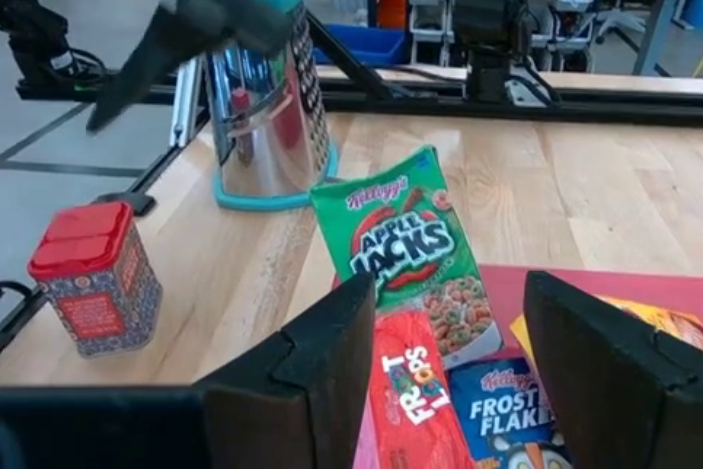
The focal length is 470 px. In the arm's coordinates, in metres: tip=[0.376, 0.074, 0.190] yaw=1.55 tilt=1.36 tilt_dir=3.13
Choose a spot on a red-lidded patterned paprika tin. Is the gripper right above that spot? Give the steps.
Red-lidded patterned paprika tin: pixel (95, 278)
Going straight down, the gripper lands at: (437, 456)
Gap right in the image ≈ -0.195 m
Gap up in the image ≈ 0.130 m
Image right, in the arm's axes = (cos(yaw), sin(yaw)) = (cos(1.55), sin(1.55)) = (0.021, 1.000)
Image up, in the arm's axes = (-sin(yaw), cos(yaw)) = (-1.000, 0.021)
Move = gap right × image right + gap up × image up = -0.195 × (0.021, 1.000) + 0.130 × (-1.000, 0.021) = (-0.134, -0.192) m
Target = tip + move = (0.376, 0.074) + (-0.134, -0.192) = (0.242, -0.118) m
Distance to move = √((-0.134)² + (-0.192)²) = 0.234 m
Lined up (within 0.02 m)? 0.234 ≥ 0.02, so no
